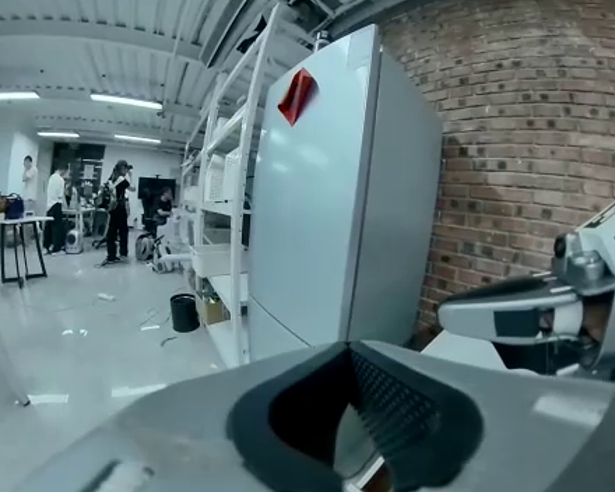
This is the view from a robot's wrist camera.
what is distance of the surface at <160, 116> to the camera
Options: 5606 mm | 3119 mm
3119 mm
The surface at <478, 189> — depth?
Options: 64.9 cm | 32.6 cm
64.9 cm
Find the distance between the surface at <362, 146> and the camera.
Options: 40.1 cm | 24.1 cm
40.1 cm
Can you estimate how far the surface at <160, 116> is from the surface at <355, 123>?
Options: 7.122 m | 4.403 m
4.403 m
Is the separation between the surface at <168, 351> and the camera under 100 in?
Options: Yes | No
Yes
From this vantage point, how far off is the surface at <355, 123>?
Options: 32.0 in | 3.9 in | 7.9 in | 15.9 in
15.9 in
